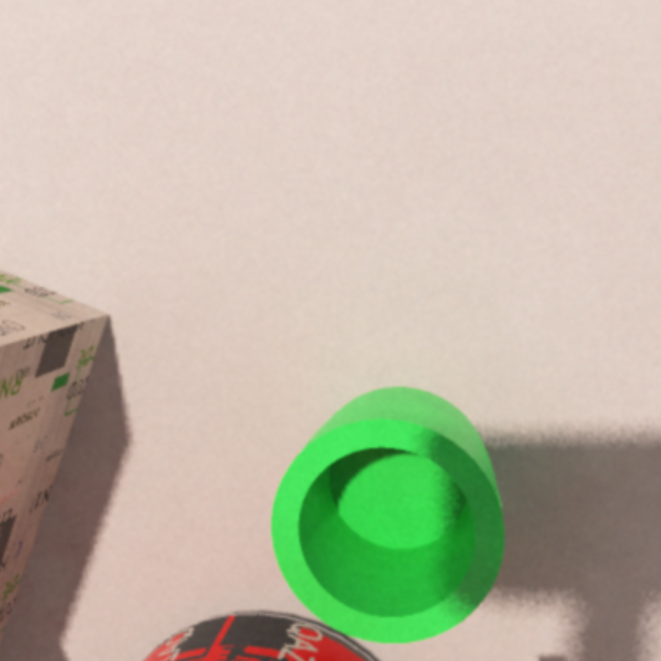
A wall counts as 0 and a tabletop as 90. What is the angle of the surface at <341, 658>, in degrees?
0
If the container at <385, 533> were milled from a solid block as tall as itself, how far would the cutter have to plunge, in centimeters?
2.8
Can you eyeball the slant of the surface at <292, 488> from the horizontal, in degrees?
0
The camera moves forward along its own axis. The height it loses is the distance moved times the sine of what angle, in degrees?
78
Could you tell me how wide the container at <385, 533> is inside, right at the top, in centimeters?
3.1
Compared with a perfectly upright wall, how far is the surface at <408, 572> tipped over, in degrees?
3
